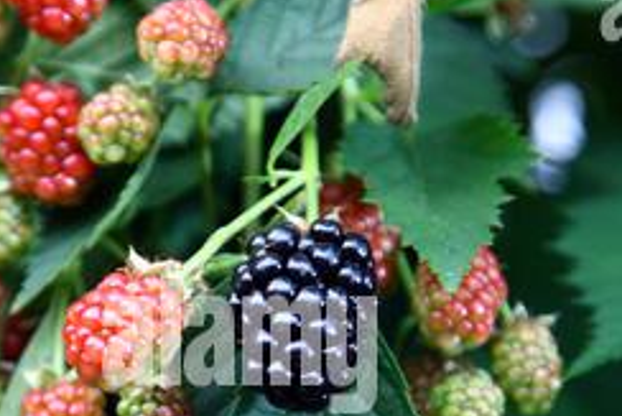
<question>Width of the ripe black blackberry located at (302, 312) please. (Unit: m)</question>
<answer>0.018 meters</answer>
<question>What's your best estimate of how long the ripe black blackberry located at (302, 312) is? (Unit: m)</question>
<answer>0.025 meters</answer>
